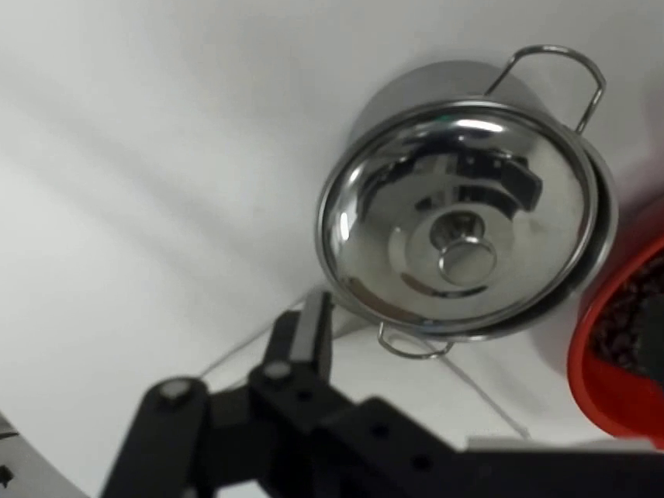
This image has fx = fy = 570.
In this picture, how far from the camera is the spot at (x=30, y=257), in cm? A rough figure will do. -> Maybe 28 cm.
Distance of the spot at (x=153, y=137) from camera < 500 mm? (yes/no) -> yes
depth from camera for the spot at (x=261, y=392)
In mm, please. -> It's 110 mm away.
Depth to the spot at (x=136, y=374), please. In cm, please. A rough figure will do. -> Around 33 cm.
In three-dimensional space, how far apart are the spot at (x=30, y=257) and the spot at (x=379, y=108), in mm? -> Around 180 mm.
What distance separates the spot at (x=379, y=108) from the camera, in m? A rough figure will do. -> The spot at (x=379, y=108) sits about 0.23 m away.
